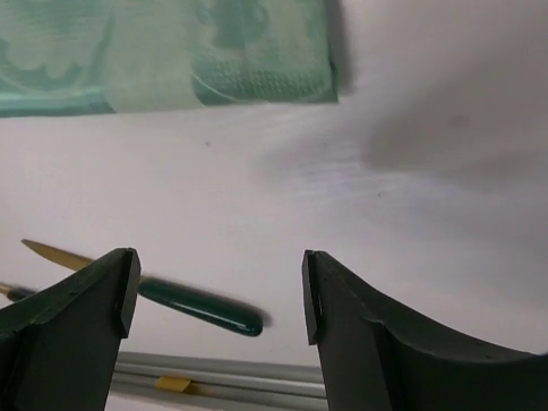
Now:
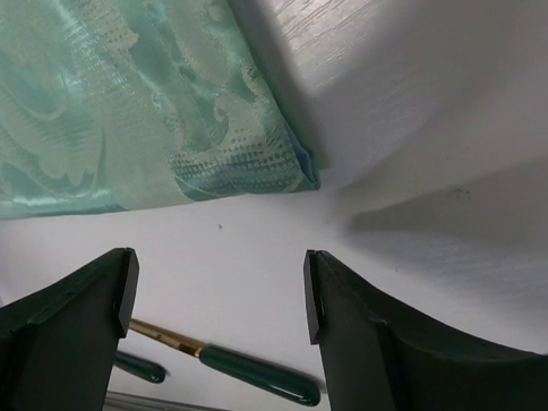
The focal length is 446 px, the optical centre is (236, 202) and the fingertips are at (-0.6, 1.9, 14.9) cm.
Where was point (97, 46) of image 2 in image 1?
out of view
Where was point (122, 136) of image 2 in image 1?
[137, 25]
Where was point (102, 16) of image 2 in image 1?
out of view
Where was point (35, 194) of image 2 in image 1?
out of view
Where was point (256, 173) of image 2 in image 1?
[284, 77]
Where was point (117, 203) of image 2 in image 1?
[106, 102]
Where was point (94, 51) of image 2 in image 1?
out of view
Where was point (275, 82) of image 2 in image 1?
out of view
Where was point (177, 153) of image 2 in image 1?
[203, 47]
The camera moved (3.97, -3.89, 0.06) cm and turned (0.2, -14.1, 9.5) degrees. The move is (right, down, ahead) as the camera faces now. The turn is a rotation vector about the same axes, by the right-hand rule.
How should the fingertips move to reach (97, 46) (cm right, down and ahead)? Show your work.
Match in image 1: out of view, so can't triangulate
Estimated depth ≈ 16.1 cm
Right of the camera = (x − centre x) × depth / focal length = (97 − 236) × 16.1 / 446 = -5.0 cm
Down from the camera = (y − centre y) × depth / focal length = (46 − 202) × 16.1 / 446 = -5.6 cm
From the fingertips = (right, down, depth) − fingertips = (-5.0, -5.6, 16.1) − (-0.6, 1.9, 14.9) = (-4.4, -7.5, 1.2) cm
Would closing now pinch that exact spot? no
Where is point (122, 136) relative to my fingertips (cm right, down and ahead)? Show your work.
Match in image 1: (137, 25)
Lens distortion: small
With the camera's turn undone = (137, 25) rotated by (-0.2, 14.1, -9.5) degrees = (221, 41)
Parallax in x = 221 − 122 = 99 px
Pixels from centre = 221 − 236 = -15 px
Depth = (focal length × move right − pixels from centre × move ahead) / parallax = (446 × 3.97 − (-15) × 0.06) / 99 = (1770.62 − (-0.9)) / 99 = 1771.52 / 99 = 17.9 cm
Right of the camera = (x − centre x) × depth / focal length = (122 − 236) × 17.9 / 446 = -4.6 cm
Down from the camera = (y − centre y) × depth / focal length = (136 − 202) × 17.9 / 446 = -2.6 cm
From the fingertips = (right, down, depth) − fingertips = (-4.6, -2.6, 17.9) − (-0.6, 1.9, 14.9) = (-4.0, -4.5, 3.0) cm
Would closing now pinch that exact spot? no
